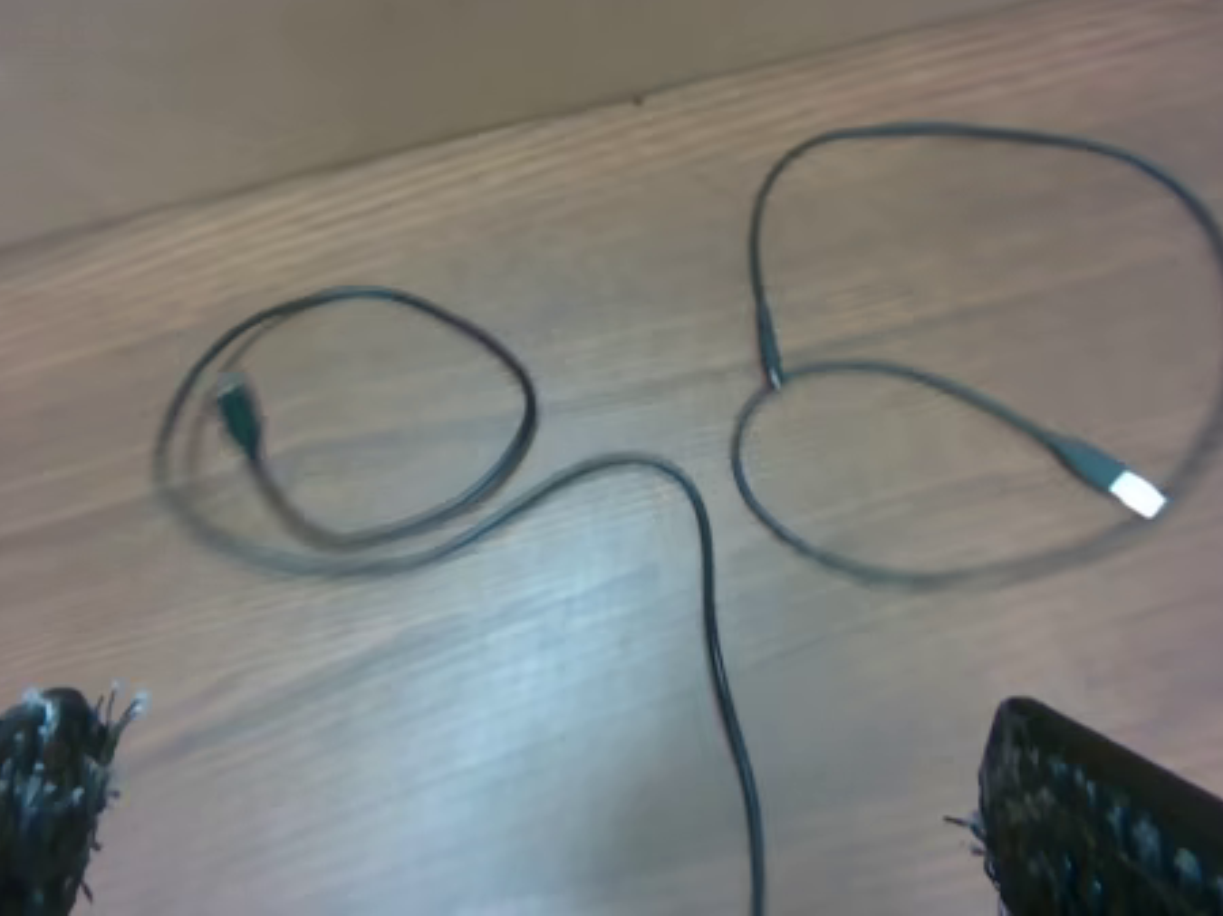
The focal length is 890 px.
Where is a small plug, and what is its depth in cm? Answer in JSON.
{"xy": [1099, 468], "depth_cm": 39.9}
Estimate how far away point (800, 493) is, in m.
0.407
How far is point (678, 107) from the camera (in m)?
0.483
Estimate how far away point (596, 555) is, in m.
0.403
